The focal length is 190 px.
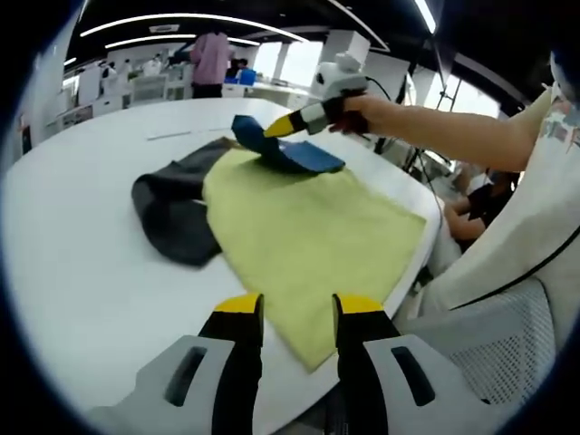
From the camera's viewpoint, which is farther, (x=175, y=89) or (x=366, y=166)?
(x=175, y=89)

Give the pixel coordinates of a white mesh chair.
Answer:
(489,349)

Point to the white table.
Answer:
(82,263)

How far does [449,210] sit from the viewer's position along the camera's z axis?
24.90 inches

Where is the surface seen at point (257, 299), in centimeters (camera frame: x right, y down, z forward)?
(-2.1, 4.6, 9.4)

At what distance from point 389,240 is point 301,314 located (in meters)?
0.19

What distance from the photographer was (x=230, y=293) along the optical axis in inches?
6.35

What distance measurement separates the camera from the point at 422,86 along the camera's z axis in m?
2.99

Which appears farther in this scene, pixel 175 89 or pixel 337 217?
pixel 175 89

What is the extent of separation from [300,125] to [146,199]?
0.719ft

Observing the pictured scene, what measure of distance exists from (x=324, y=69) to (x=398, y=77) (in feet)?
16.10

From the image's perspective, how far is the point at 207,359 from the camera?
46 millimetres

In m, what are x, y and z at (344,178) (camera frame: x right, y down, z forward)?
(0.104, -0.079, 0.413)

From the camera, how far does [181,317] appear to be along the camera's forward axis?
0.13 metres

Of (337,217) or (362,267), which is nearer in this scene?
(362,267)

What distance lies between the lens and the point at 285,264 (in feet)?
0.67

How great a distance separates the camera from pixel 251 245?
207 mm

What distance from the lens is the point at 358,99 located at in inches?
9.47

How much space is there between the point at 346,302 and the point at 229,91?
2.61m
